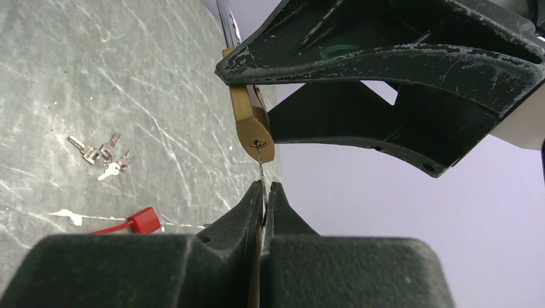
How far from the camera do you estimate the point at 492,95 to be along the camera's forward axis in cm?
9.9

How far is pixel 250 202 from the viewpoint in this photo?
0.109 meters

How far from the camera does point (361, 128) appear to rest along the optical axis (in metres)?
0.172

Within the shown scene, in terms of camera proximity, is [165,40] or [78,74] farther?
[165,40]

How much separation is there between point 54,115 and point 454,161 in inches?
15.41

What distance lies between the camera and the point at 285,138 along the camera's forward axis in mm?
178

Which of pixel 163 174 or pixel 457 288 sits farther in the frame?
pixel 457 288

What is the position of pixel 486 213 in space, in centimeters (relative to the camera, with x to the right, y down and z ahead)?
(47.4, 13.9, 62.6)

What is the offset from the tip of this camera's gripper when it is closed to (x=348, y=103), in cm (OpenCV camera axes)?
(5.1, -5.0, 3.0)

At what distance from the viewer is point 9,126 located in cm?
27.7

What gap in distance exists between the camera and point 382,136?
0.168m

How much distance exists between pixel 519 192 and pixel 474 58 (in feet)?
2.335

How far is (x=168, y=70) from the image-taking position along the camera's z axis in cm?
50.0

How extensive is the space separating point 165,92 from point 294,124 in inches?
14.81

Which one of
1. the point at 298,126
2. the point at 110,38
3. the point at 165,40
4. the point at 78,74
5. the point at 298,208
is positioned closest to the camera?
the point at 298,126

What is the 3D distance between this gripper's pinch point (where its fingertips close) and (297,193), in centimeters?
69.5

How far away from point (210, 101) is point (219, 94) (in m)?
0.045

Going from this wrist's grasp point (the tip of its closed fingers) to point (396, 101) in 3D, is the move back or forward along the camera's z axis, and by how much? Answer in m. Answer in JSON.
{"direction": "forward", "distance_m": 0.022}

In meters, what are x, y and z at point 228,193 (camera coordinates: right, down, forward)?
(-0.105, 0.087, 0.599)

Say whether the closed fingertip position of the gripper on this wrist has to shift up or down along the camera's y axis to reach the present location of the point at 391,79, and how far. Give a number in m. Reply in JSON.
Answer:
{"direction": "up", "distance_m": 0.049}

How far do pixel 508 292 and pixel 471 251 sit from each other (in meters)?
0.094

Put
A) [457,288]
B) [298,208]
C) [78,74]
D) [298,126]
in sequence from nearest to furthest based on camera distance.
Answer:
[298,126], [78,74], [457,288], [298,208]

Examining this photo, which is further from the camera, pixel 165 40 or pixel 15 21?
pixel 165 40

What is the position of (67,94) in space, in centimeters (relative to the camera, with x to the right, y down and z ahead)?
(-25.4, -7.0, 33.3)

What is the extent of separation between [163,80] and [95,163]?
197 millimetres

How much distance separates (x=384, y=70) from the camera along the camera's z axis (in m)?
0.111

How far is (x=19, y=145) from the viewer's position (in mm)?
281
